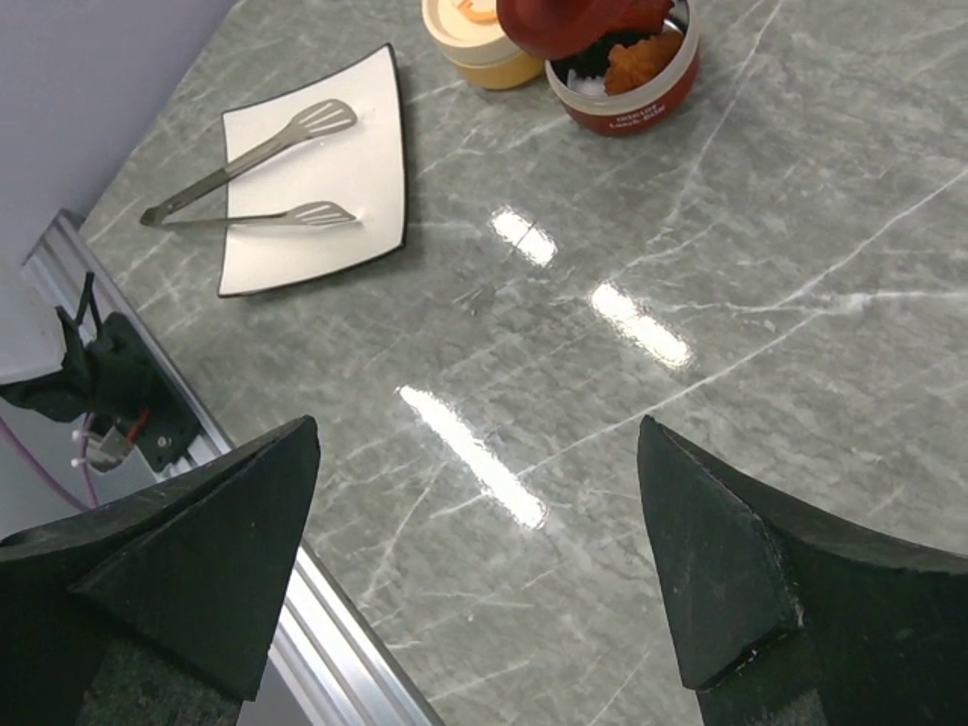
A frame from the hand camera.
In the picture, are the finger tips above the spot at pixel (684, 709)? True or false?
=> True.
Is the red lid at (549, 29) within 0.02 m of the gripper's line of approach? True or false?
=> False.
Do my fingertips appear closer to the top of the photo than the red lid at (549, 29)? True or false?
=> False.
